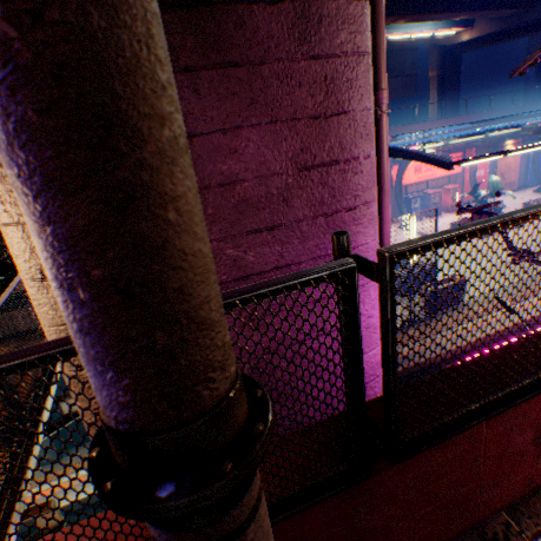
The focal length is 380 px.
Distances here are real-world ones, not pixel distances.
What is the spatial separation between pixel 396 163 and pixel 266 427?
28.9m

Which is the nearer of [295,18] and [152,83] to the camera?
[152,83]

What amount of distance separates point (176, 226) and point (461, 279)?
1837cm

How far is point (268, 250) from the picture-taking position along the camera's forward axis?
322 cm

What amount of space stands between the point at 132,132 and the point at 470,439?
257cm

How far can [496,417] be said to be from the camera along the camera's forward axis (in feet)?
7.42

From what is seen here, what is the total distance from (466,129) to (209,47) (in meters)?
22.1

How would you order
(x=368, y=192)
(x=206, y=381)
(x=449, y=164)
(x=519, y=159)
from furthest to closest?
1. (x=519, y=159)
2. (x=449, y=164)
3. (x=368, y=192)
4. (x=206, y=381)

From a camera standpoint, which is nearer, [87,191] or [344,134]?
[87,191]

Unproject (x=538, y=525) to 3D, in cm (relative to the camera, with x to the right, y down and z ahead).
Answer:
(185, 176, 253)

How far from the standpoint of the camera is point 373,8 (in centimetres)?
335

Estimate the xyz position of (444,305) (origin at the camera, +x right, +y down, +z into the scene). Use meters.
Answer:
(7.91, 1.59, 16.75)

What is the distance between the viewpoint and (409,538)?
2.32 m

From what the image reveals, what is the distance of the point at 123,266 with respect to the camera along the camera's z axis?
417mm

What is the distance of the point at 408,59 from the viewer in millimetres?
48269

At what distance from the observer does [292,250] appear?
3299 mm

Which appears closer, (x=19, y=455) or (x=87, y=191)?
(x=87, y=191)

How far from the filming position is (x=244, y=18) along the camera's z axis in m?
2.63

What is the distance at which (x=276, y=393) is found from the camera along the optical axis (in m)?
3.71

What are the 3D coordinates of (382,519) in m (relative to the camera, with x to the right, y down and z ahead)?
(0.65, 1.45, 2.16)

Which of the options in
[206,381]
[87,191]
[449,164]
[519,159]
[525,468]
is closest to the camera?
[87,191]

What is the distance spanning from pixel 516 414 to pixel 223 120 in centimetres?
280

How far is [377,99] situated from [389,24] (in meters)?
28.0
